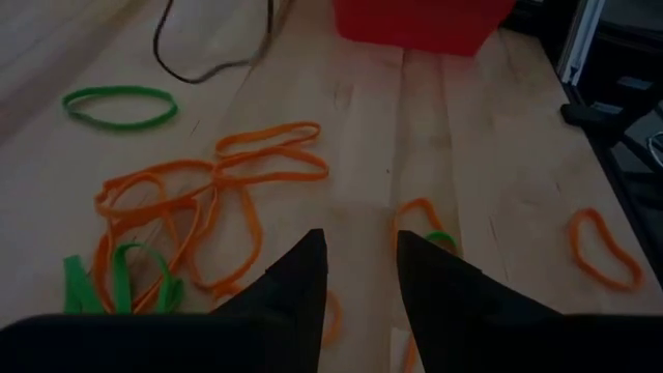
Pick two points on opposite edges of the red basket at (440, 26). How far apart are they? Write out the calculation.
True size ≈ 17.1 cm
Edges: (337, 27), (496, 27)
Size in the image = 496 - 337 = 159 px
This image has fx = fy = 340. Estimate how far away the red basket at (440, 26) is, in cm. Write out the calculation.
Depth = focal length · true size / size in the image = 340 · 17.1 / 159 = 36.6 cm
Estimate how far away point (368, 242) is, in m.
0.21
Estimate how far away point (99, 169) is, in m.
0.21
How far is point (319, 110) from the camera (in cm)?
27.9
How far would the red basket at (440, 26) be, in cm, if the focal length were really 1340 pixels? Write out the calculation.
Depth = focal length · true size / size in the image = 1340 · 17.1 / 159 = 144.1 cm
